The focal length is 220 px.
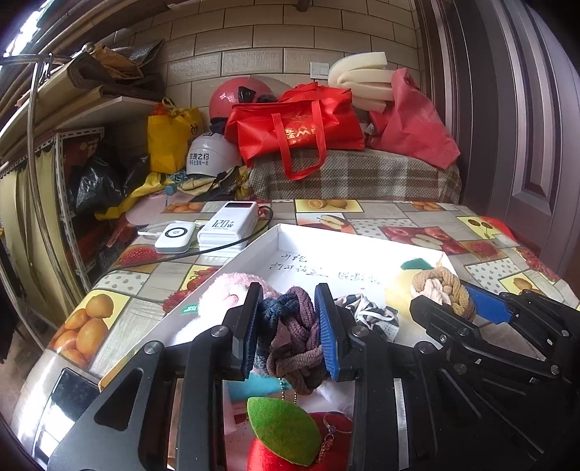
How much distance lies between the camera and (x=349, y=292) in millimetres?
246

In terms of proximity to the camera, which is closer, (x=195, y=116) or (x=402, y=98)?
(x=402, y=98)

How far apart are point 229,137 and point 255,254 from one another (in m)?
0.530

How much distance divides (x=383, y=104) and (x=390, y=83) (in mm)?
92

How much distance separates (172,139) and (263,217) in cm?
49.8

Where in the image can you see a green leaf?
(283, 435)

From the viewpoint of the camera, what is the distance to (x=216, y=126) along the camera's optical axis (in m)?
0.679

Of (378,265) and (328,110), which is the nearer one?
(378,265)

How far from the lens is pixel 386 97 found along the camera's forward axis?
1.991 feet

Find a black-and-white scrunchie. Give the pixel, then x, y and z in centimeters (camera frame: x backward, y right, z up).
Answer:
(366, 312), at (-16.8, 6.5, -6.2)

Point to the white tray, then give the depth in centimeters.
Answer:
(326, 239), 30.2 centimeters

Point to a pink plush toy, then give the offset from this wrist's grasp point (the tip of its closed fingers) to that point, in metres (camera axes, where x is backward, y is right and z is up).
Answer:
[225, 294], offset (-0.007, -0.040, -0.002)

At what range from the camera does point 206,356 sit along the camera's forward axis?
6.2 cm

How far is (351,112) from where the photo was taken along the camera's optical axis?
592 millimetres

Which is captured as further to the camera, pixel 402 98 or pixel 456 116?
pixel 456 116

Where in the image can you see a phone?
(69, 399)

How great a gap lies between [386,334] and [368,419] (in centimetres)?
12.8

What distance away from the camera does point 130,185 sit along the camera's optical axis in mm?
653

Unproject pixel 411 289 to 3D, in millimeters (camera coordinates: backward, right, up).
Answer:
(-134, 87, -37)

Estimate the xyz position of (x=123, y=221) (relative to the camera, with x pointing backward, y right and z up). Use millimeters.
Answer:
(-704, -640, 62)

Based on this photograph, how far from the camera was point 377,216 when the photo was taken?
1.540ft

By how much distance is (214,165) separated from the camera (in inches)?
27.58
